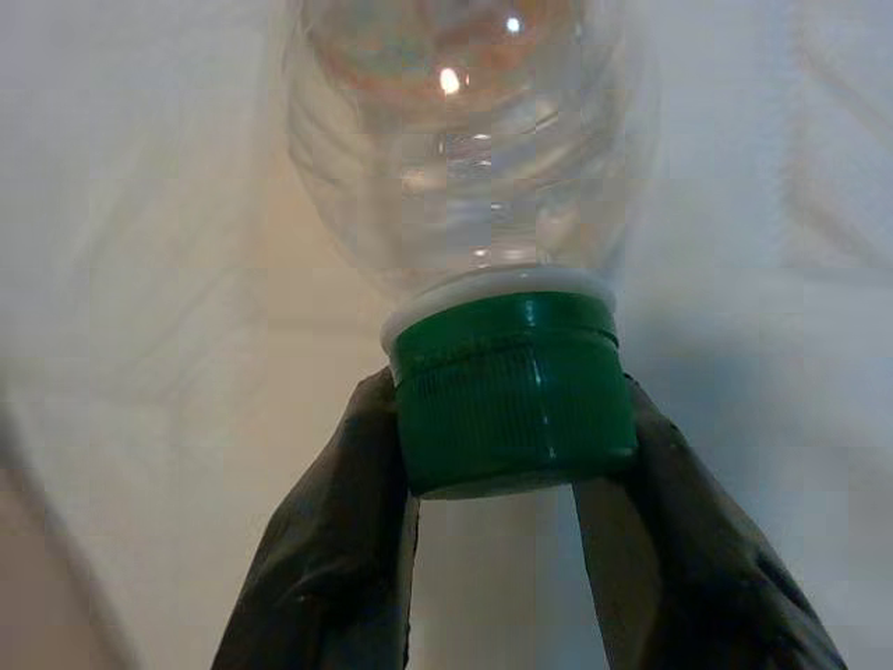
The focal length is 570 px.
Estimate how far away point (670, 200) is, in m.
0.125
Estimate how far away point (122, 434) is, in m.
0.169
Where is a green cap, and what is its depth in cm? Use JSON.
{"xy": [512, 397], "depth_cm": 6.5}
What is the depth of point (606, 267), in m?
0.130
